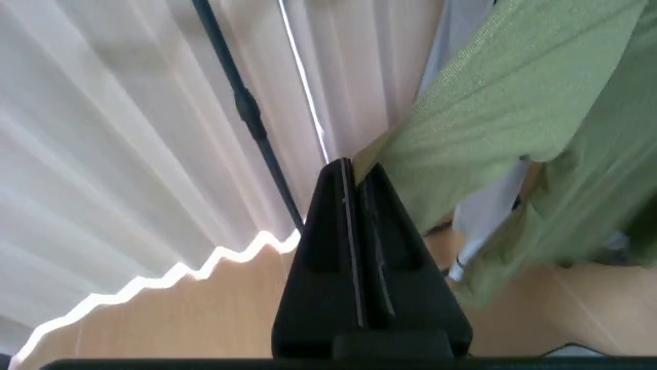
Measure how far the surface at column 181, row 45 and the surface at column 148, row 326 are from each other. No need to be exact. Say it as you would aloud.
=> forty-one inches
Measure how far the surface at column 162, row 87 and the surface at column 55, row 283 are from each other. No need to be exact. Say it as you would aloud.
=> thirty-five inches
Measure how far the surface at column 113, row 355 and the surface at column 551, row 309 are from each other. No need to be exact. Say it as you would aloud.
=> fifty-eight inches
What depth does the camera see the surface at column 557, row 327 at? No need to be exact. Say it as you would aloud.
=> thirty-eight inches
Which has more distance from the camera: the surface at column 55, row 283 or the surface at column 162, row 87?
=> the surface at column 55, row 283
